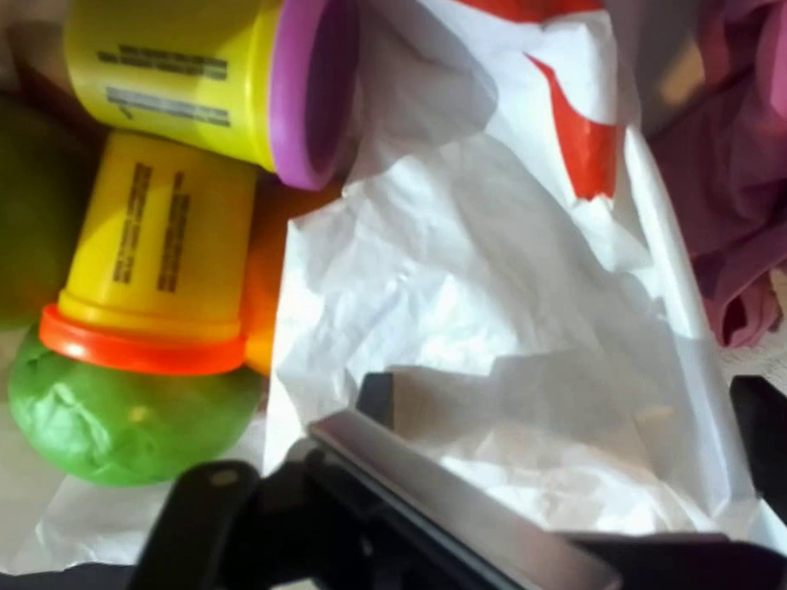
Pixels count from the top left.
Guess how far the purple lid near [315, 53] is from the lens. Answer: 13.2 centimeters
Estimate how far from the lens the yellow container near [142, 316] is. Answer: 15.3 centimeters
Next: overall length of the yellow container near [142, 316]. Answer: 5.6 centimeters
